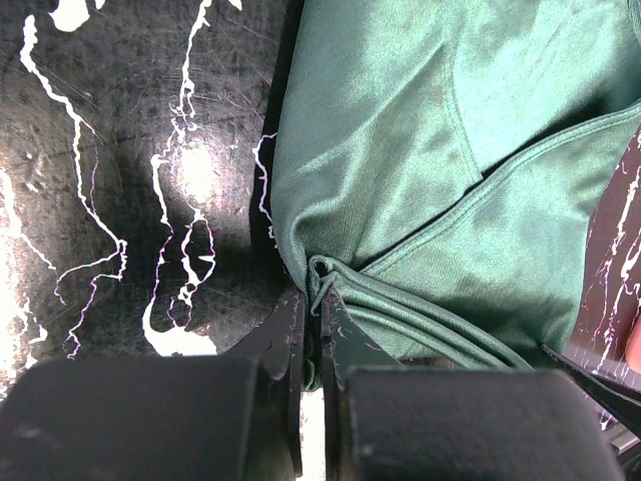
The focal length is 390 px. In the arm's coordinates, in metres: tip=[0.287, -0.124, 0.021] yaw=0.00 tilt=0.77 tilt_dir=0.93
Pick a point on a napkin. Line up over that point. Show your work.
Napkin: pixel (401, 150)
Going straight down, the gripper lands at: (317, 294)
Error right in the image ≈ 0.048 m
Error up in the image ≈ 0.053 m
Image right, in the arm's axes = (cos(yaw), sin(yaw)) = (cos(0.00), sin(0.00)) = (1.000, 0.000)
Image up, in the arm's axes = (-sin(yaw), cos(yaw)) = (0.000, 1.000)
Move = error right × image right + error up × image up = 0.048 × (1.000, 0.000) + 0.053 × (0.000, 1.000) = (0.048, 0.053) m
Goal = tip + move = (0.287, -0.124) + (0.048, 0.053) = (0.335, -0.071) m
Length of the move = √(0.048² + 0.053²) = 0.072 m
Already lined up (within 0.02 m)? 0.072 ≥ 0.02, so no
